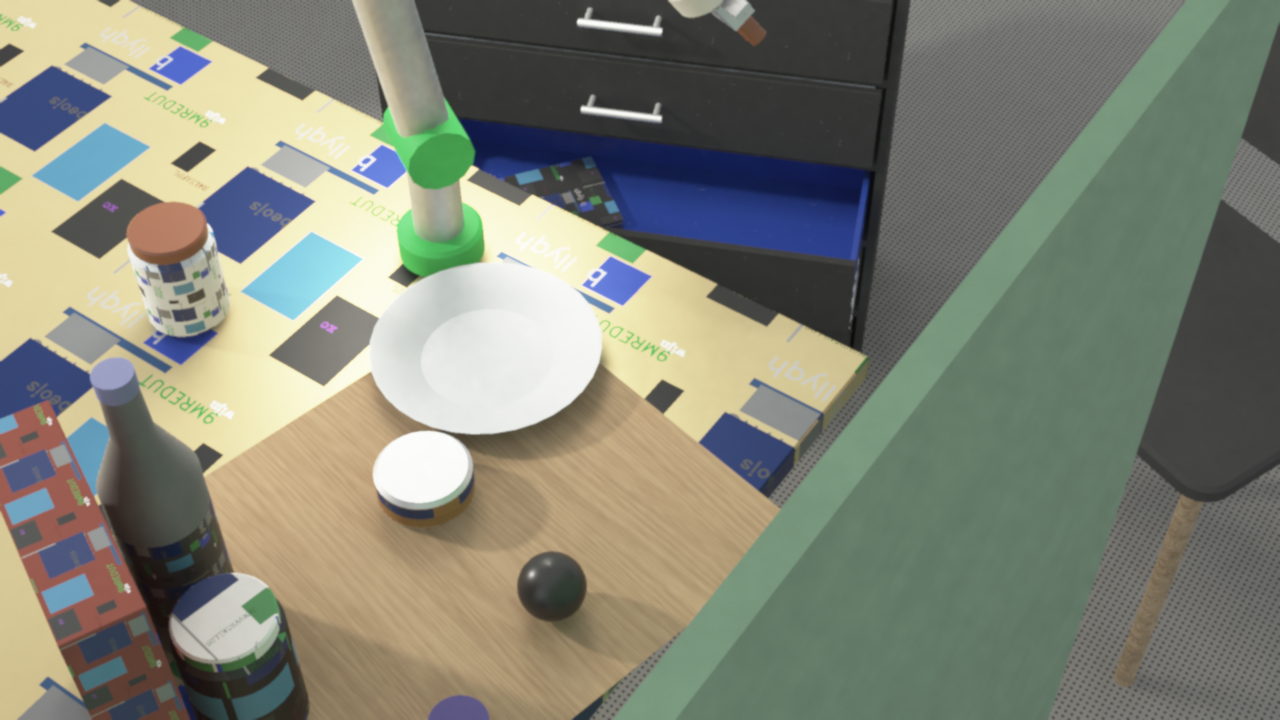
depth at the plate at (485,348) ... 1.60 metres
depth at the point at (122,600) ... 1.07 metres
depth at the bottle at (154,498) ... 1.24 metres
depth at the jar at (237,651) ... 1.22 metres
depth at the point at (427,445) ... 1.48 metres
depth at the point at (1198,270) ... 2.35 metres
